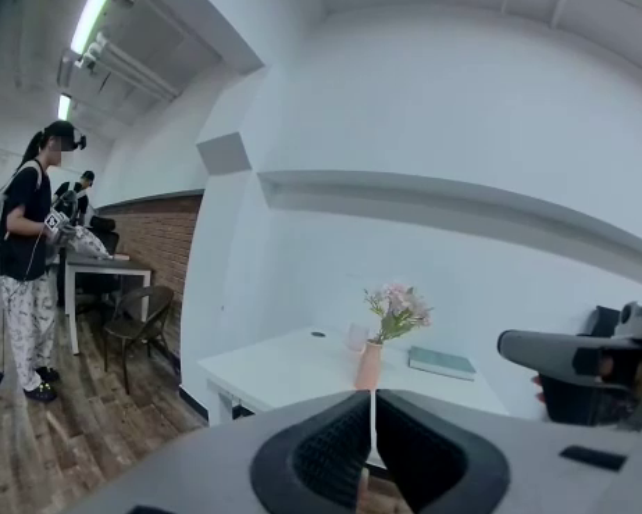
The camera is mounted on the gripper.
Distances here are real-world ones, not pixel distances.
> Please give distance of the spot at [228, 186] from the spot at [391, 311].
1.144 metres
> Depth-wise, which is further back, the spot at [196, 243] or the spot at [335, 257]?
The spot at [196, 243] lies farther out.
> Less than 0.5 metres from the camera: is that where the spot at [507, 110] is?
No.
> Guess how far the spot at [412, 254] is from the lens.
About 0.865 metres from the camera.
